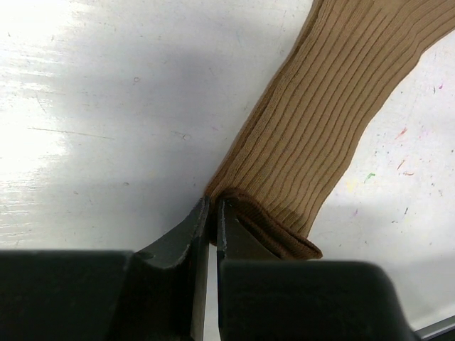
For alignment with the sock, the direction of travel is right.
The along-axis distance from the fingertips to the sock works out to 7.3 cm.
